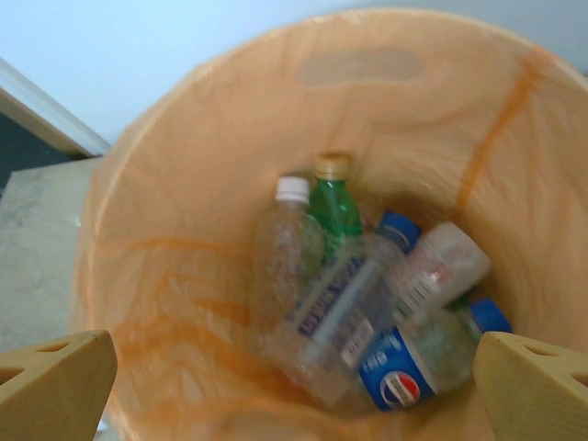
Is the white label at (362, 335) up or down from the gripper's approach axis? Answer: Down
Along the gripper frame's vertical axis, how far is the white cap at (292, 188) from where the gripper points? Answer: Down by 5.2cm
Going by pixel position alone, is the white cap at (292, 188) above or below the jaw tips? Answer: Above
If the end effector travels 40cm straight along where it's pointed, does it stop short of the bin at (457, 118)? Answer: Nope
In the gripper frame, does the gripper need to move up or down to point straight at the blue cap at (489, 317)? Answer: Down
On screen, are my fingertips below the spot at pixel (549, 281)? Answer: Yep
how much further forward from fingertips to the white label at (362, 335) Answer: 12.6cm
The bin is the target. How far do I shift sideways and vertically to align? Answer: Right by 10.8cm / up by 2.4cm
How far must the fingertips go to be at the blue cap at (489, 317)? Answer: 23.7cm
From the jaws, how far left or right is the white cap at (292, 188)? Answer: Left by 0.3cm
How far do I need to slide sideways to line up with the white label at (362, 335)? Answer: Right by 4.9cm
